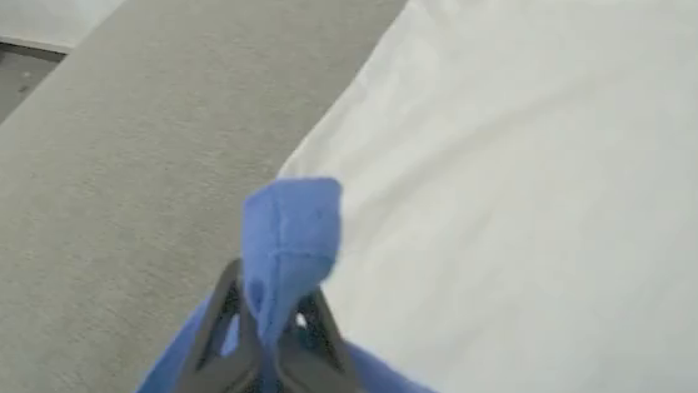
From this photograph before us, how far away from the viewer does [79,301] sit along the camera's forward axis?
32.2cm

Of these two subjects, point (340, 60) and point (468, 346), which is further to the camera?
point (340, 60)

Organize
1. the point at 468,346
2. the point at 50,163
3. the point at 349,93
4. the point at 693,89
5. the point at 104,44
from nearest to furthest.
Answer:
1. the point at 468,346
2. the point at 693,89
3. the point at 349,93
4. the point at 50,163
5. the point at 104,44

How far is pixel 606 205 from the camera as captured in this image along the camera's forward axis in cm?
25.5

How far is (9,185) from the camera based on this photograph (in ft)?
1.358

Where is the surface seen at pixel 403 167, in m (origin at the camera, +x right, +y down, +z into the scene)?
(0.025, -0.013, 0.297)

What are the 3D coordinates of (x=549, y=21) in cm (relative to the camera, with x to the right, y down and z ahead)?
(10.4, -9.1, 33.8)

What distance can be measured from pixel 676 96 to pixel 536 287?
0.112 m

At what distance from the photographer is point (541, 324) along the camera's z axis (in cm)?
23.2

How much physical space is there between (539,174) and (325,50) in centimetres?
18.1

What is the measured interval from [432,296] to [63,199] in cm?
25.6

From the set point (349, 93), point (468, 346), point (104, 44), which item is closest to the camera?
point (468, 346)

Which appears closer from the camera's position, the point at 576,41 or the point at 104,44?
the point at 576,41

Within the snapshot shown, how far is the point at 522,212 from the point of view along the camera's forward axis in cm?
26.3

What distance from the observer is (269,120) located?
14.46 inches

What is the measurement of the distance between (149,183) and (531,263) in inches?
8.84

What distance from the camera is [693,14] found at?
314 millimetres

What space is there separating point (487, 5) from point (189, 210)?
205 mm

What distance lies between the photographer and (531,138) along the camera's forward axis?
0.288 meters

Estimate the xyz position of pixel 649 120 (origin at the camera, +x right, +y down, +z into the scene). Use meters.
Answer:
(0.125, -0.032, 0.276)

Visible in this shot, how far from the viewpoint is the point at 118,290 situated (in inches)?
12.41

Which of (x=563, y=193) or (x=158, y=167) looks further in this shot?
(x=158, y=167)

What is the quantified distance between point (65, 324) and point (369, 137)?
190mm
